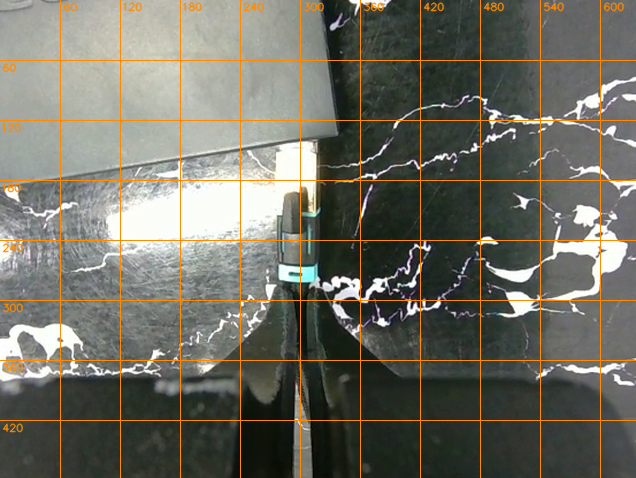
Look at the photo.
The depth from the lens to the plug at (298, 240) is 12.8 centimeters.
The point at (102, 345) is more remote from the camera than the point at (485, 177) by 2.6 centimeters.
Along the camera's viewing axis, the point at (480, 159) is 13.9 centimeters out.
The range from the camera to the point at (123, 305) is 16.0 centimeters.
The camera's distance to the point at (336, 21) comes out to 13.1 centimeters.
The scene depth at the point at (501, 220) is 14.3 centimeters.
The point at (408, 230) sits 14.6 centimeters from the camera.
